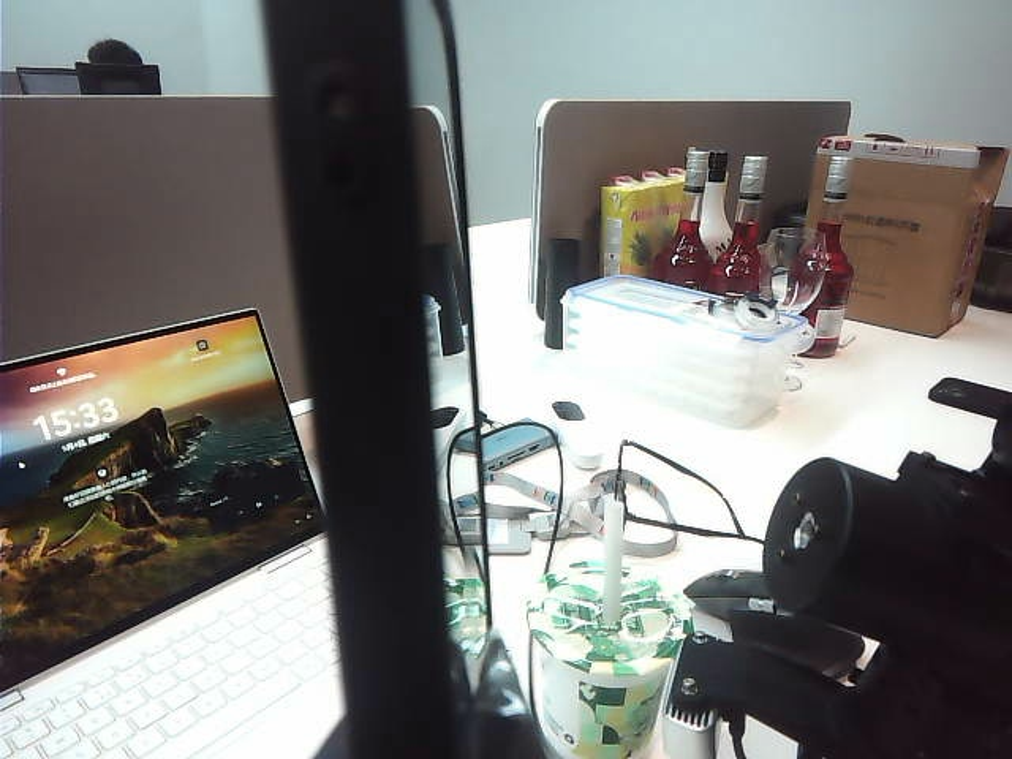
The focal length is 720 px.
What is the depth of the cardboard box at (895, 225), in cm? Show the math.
Real size ≈ 29.1 cm
Endpoints: (874, 324), (914, 143)
Apparent size = √((914 - 874)² + (324 - 143)²) = 185 px
Depth = focal length × real size / apparent size = 720 × 29.1 / 185 = 113.3 cm
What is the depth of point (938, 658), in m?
0.251
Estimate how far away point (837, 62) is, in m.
1.970
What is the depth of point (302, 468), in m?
0.598
